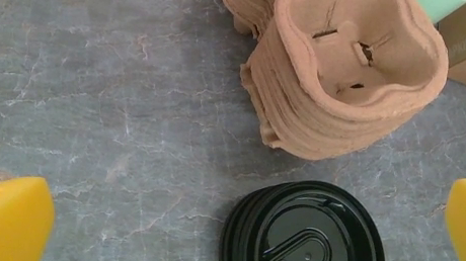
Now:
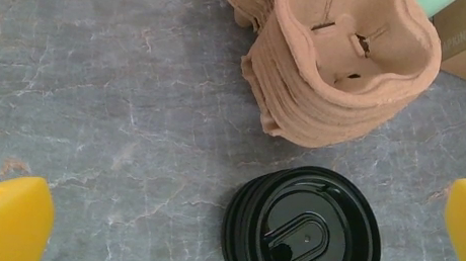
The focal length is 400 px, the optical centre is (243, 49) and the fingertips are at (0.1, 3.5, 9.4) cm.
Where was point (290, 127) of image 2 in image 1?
[290, 139]
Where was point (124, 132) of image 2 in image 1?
[118, 142]
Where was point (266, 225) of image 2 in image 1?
[265, 241]
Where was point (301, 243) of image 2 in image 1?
out of view
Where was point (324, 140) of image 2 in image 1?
[326, 152]
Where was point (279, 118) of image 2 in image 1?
[279, 130]
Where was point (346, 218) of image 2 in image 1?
[349, 234]
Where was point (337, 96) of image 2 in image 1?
[340, 109]
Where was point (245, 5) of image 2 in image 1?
[244, 12]
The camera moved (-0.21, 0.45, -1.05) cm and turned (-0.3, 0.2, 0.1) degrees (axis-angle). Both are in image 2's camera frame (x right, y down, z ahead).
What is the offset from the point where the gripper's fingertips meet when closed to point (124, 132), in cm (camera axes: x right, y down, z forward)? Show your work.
Same point in image 1: (118, 142)
Lens distortion: small
Without the rotation = (118, 142) rotated by (0.3, -0.2, -0.1) degrees = (117, 140)
Parallax in y = 140 − 132 = 8 px, too small to triangulate
Depth by eye ≈ 31.5 cm
Right of the camera = (x − centre x) × depth ÷ focal length = (124 − 243) × 31.5 ÷ 400 = -9.4 cm
Down from the camera = (y − centre y) × depth ÷ focal length = (132 − 49) × 31.5 ÷ 400 = 6.5 cm
From the fingertips = (right, down, depth) − fingertips = (-9.4, 6.5, 31.5) − (0.1, 3.5, 9.4) = (-9.5, 3.0, 22.1) cm
Would the fingertips close on that exact spot? no
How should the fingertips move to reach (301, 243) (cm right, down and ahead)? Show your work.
Same point in image 1: out of view, so can't triangulate
Depth by eye ≈ 26.4 cm
Right of the camera = (x − centre x) × depth ÷ focal length = (301 − 243) × 26.4 ÷ 400 = 3.8 cm
Down from the camera = (y − centre y) × depth ÷ focal length = (243 − 49) × 26.4 ÷ 400 = 12.8 cm
From the fingertips = (right, down, depth) − fingertips = (3.8, 12.8, 26.4) − (0.1, 3.5, 9.4) = (3.7, 9.3, 17.0) cm
Would the fingertips close on that exact spot? no
